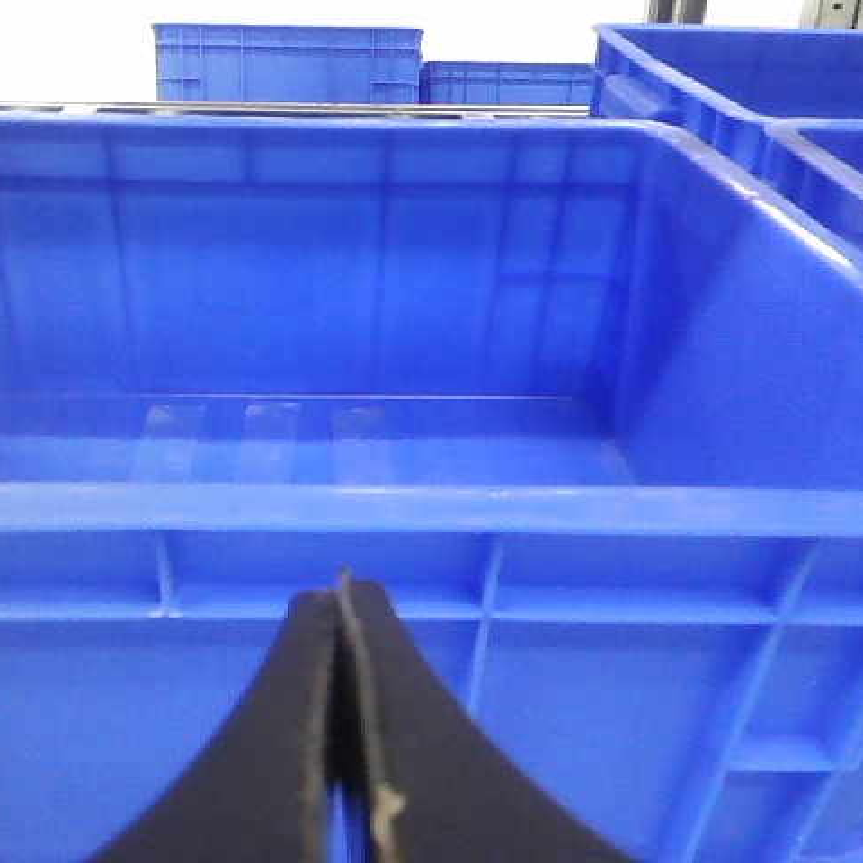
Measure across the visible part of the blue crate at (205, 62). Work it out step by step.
True span ≈ 34.3 cm
Opposite edges: (156, 62), (419, 67)
Apparent span = √((419 - 156)² + (67 - 62)²) = 263 px
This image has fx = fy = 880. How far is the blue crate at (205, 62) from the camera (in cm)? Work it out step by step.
Depth = focal length · true span / apparent span = 880 · 34.3 / 263 = 114.8 cm
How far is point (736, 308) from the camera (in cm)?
33.7
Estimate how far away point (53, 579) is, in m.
0.18
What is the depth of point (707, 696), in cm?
19.7
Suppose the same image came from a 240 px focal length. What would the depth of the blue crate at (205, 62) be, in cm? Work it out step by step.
Depth = focal length · true span / apparent span = 240 · 34.3 / 263 = 31.3 cm
